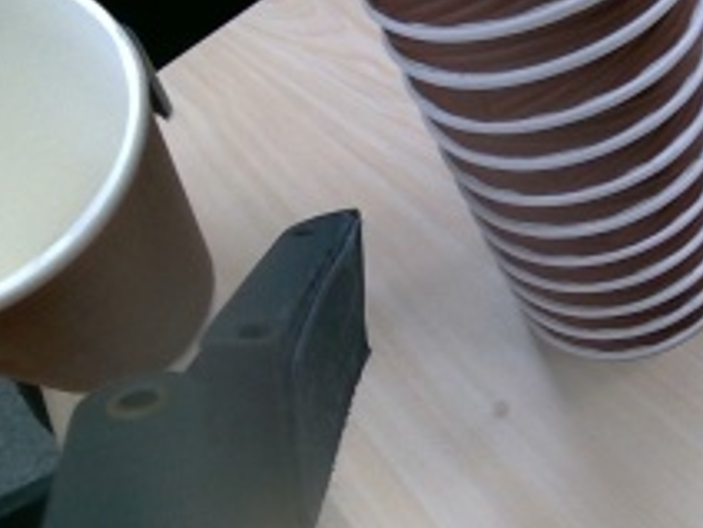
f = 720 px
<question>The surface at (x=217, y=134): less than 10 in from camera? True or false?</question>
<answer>False.</answer>
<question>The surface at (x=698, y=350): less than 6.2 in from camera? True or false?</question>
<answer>False.</answer>
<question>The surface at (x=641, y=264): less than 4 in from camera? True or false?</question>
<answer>False.</answer>
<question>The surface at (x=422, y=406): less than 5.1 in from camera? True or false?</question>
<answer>False.</answer>
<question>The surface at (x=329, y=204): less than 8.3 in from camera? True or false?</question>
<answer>False.</answer>
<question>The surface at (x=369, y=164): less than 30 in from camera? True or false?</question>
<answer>True.</answer>
